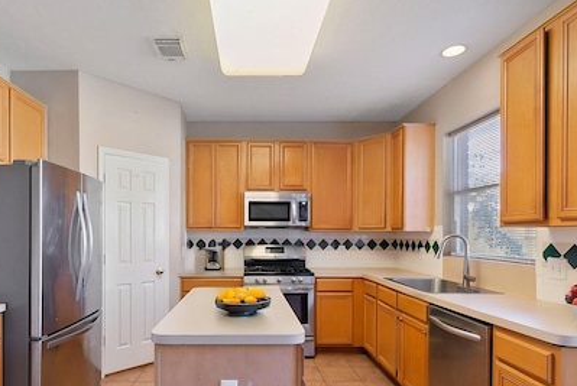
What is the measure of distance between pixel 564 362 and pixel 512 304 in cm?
74

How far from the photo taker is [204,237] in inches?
184

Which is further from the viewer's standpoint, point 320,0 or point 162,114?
point 162,114

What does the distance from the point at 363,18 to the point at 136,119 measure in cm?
227

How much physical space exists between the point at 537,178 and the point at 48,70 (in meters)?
3.66

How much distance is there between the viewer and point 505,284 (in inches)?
112

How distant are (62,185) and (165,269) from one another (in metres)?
1.62

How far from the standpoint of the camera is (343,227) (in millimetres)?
4623

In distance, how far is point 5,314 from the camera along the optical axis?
84.0 inches

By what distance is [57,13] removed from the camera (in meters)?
2.46

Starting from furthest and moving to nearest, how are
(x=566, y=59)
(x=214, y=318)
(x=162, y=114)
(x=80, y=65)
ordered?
1. (x=162, y=114)
2. (x=80, y=65)
3. (x=566, y=59)
4. (x=214, y=318)

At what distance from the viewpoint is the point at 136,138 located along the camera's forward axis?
3.73 metres

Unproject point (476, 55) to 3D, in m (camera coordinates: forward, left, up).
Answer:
(3.22, -1.40, 1.02)

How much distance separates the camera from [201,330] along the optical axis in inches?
60.9

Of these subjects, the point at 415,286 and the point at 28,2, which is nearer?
the point at 28,2

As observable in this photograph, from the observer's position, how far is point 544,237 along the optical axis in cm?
253

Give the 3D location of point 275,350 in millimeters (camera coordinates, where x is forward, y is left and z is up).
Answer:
(1539, 58, -649)

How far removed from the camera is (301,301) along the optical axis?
405cm

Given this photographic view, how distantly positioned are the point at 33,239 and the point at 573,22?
121 inches

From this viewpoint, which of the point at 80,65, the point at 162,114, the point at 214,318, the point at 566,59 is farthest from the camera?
the point at 162,114

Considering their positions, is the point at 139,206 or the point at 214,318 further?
the point at 139,206

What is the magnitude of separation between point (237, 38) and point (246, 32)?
73mm

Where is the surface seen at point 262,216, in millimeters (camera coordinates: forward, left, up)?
(4450, 318, -282)
